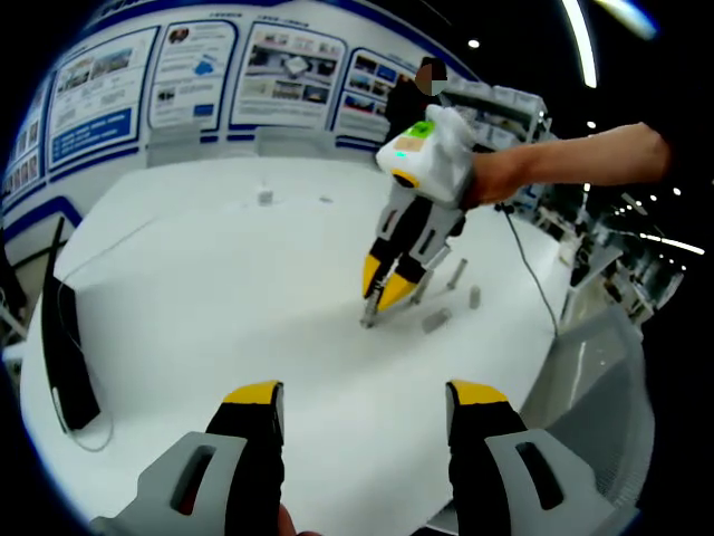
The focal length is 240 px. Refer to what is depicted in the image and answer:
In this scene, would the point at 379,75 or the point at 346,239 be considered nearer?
the point at 346,239

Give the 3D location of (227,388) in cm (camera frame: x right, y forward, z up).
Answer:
(-12.2, 17.3, -10.4)

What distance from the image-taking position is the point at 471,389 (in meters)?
0.090

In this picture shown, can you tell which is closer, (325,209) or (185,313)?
(185,313)

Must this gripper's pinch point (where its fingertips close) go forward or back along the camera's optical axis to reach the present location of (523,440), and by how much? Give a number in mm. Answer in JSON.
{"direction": "back", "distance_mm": 68}

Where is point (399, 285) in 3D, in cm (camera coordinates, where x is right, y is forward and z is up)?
(3.8, 22.9, -1.2)

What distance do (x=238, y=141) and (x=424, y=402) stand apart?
88.38 inches

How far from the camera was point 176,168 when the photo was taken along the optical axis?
63.4 cm

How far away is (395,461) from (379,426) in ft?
0.126

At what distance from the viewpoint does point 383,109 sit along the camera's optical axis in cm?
219.9

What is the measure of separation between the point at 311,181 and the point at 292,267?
0.480 metres

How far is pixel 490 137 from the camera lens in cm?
205.9

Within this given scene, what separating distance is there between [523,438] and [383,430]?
0.527 ft

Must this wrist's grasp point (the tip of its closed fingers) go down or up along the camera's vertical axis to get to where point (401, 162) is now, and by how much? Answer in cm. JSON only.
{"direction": "up", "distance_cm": 14.4}

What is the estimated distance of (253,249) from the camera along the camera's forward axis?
1.148 ft

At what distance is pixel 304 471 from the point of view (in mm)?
134

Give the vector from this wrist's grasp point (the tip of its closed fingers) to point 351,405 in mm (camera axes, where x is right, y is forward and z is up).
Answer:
(-12, 79, -64)

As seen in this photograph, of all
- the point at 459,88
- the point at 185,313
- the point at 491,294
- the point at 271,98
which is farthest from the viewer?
the point at 459,88

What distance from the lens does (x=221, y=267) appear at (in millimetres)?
297

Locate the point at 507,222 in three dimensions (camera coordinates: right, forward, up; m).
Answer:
(0.779, 1.071, 0.269)

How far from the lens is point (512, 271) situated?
1.781ft

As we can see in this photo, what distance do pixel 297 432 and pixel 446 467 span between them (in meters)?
0.140

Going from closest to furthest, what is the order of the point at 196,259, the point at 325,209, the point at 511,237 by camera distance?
the point at 196,259 < the point at 325,209 < the point at 511,237

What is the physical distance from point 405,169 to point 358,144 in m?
2.567

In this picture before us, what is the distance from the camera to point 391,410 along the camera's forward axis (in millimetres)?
198

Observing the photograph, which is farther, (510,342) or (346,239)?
(346,239)

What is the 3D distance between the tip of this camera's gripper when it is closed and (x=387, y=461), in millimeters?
111
